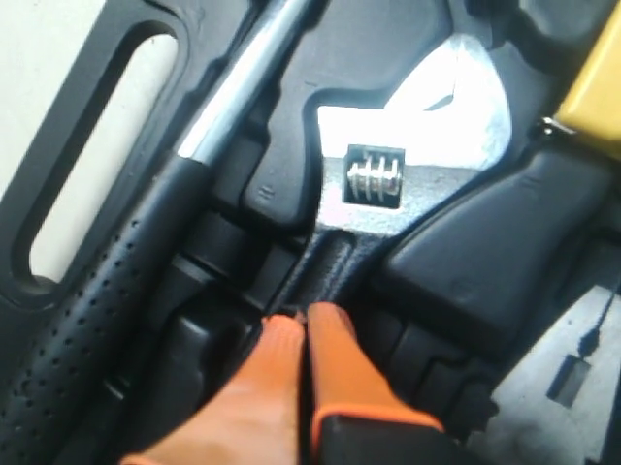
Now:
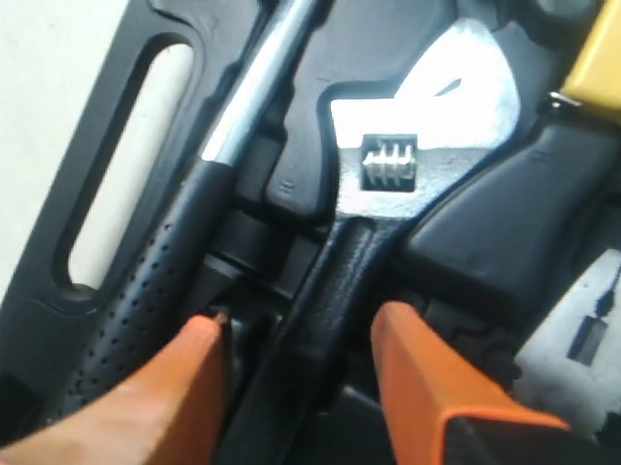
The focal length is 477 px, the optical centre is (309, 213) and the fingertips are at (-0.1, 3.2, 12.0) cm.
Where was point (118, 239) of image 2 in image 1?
[84, 233]
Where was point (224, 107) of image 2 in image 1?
[205, 103]
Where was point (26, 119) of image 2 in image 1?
out of view
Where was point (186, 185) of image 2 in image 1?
[158, 181]
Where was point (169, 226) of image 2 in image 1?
[136, 222]
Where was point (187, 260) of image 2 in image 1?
[153, 260]
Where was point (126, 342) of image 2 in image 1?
[81, 343]
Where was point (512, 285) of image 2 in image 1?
[494, 315]
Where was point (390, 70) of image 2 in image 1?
[381, 80]
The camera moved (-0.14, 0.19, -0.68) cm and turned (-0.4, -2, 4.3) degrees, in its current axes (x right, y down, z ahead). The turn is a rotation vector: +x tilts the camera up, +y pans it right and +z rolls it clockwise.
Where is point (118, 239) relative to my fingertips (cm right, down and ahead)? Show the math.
In image 1: (84, 233)
Lens distortion: small
Without the rotation = (84, 233) rotated by (0.4, 2, -4.3) degrees = (106, 245)
Disparity in x = 106 - 118 = -12 px
Pixels from centre = 106 - 309 = -203 px
Depth = (focal length * move right - pixels from centre * move ahead) / disparity = (477 * (-0.14) - (-203) * (-0.68)) / (-12) = (-66.78 - 138.04) / (-12) = -204.82 / (-12) = 17.1 cm
Right of the camera = (x - centre x) * depth / focal length = (118 - 309) * 17.1 / 477 = -6.8 cm
Down from the camera = (y - centre y) * depth / focal length = (239 - 213) * 17.1 / 477 = 0.9 cm
Offset = (right, down, depth) - fingertips = (-6.8, 0.9, 17.1) - (-0.1, 3.2, 12.0) = (-6.7, -2.3, 5.1) cm
Is that point where the fingertips would close? no
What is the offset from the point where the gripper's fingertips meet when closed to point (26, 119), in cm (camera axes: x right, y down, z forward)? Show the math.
In image 1: out of view, so can't triangulate
Depth ~ 20.9 cm
Right of the camera ~ -12.2 cm
Down from the camera ~ -4.1 cm
Offset = (right, down, depth) - fingertips = (-12.2, -4.1, 20.9) - (-0.1, 3.2, 12.0) = (-12.1, -7.3, 8.9) cm
Is that point where the fingertips would close? no
